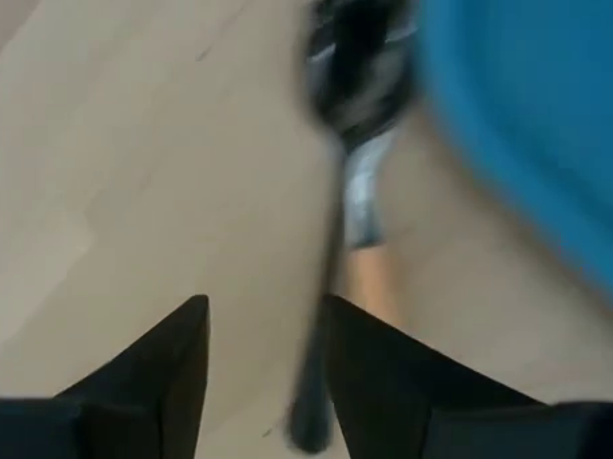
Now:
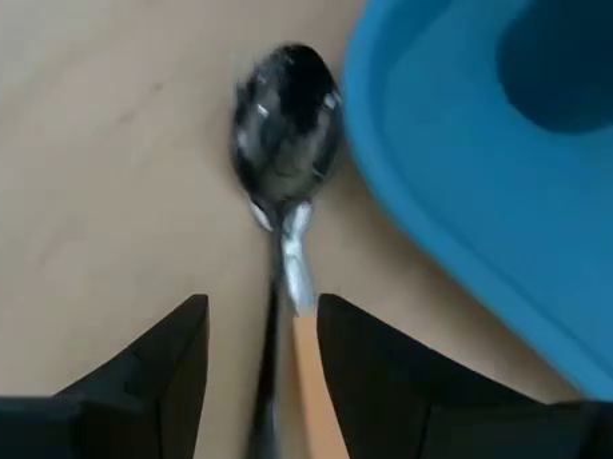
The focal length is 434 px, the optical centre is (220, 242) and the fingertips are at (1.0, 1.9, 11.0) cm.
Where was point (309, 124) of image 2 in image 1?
[376, 57]
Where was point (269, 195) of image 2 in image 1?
[337, 127]
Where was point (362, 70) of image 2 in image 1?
out of view
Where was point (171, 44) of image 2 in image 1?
out of view
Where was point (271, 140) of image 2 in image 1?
[342, 70]
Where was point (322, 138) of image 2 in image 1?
[391, 70]
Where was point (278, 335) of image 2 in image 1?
[337, 271]
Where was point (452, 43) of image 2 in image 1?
out of view
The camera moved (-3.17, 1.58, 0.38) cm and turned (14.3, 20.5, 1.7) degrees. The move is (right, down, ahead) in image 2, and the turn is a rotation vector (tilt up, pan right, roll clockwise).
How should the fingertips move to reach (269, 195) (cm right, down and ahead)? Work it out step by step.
Match in image 1: (337, 127)
Lens distortion: small
With the camera's turn undone = (337, 127) rotated by (-14.3, -20.5, -1.7) degrees = (175, 240)
Parallax in x = 175 - 269 = -94 px
Pixels from centre = 175 - 220 = -45 px
Depth = (focal length * move right - pixels from centre * move ahead) / parallax = (434 * (-3.17) - (-45) * 0.38) / (-94) = (-1375.78 - (-17.1)) / (-94) = -1358.68 / (-94) = 14.5 cm
Right of the camera = (x - centre x) * depth / focal length = (269 - 220) * 14.5 / 434 = 1.6 cm
Down from the camera = (y - centre y) * depth / focal length = (195 - 242) * 14.5 / 434 = -1.6 cm
Offset = (right, down, depth) - fingertips = (1.6, -1.6, 14.5) - (1.0, 1.9, 11.0) = (0.6, -3.5, 3.5) cm
Is that point where the fingertips would close? no
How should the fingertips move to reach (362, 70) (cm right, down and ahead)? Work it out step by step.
Match in image 1: out of view, so can't triangulate
Depth ≈ 14.8 cm
Right of the camera = (x - centre x) * depth / focal length = (362 - 220) * 14.8 / 434 = 4.8 cm
Down from the camera = (y - centre y) * depth / focal length = (70 - 242) * 14.8 / 434 = -5.9 cm
Offset = (right, down, depth) - fingertips = (4.8, -5.9, 14.8) - (1.0, 1.9, 11.0) = (3.8, -7.8, 3.8) cm
Is that point where the fingertips would close? no
